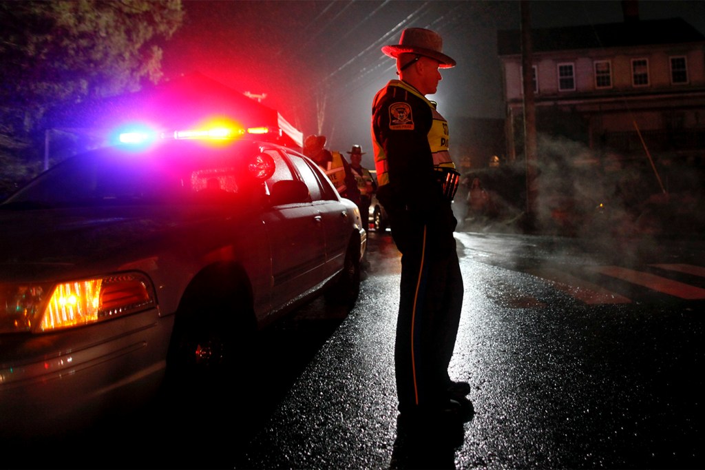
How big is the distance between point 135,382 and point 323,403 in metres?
1.05

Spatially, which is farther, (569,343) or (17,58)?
(17,58)

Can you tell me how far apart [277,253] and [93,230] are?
3.92 ft

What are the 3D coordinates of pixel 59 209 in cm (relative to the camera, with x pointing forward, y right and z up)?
(291, -167, 15)

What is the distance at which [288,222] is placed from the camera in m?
3.56

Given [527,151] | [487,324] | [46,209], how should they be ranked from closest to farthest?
[46,209]
[487,324]
[527,151]

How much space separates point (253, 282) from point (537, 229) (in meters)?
13.0

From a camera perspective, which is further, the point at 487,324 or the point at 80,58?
the point at 80,58

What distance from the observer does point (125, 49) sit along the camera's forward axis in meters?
9.60

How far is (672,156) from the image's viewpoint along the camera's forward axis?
28.3 metres

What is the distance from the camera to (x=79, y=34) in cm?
841

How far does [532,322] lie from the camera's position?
14.4ft

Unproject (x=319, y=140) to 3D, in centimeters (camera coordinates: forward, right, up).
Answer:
(732, -47, 135)

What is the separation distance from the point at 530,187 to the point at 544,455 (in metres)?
13.9

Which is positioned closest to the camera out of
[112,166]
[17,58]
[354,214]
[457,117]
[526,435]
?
[526,435]

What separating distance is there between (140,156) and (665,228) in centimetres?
1316

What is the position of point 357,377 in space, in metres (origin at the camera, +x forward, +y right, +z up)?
(3.12, 0.03, -0.88)

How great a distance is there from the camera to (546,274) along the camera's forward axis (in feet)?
22.3

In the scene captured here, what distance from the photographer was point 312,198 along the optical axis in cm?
449

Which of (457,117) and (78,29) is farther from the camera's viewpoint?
(457,117)

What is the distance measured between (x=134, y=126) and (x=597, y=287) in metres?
8.04

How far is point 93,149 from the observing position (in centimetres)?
371

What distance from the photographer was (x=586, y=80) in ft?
101
